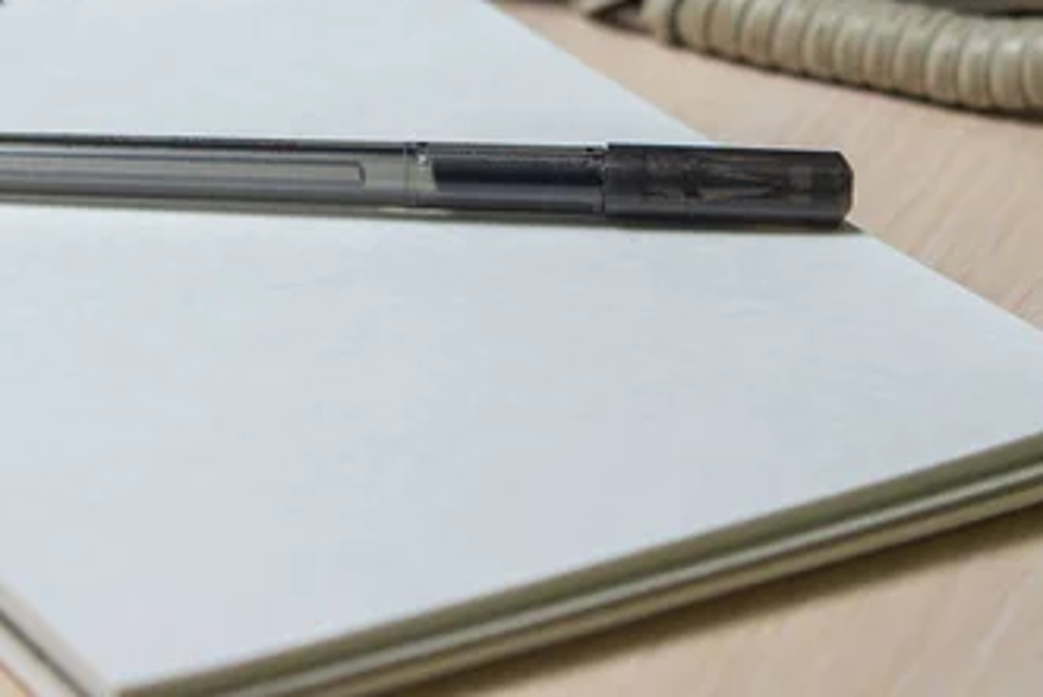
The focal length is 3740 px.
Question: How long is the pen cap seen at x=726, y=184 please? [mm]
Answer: 33 mm

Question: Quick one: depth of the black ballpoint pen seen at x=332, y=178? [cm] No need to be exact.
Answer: 50 cm

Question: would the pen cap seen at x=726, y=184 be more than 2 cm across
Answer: no

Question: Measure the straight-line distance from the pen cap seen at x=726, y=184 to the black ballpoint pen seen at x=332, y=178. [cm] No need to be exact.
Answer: 5 cm

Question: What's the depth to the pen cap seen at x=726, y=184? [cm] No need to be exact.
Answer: 50 cm

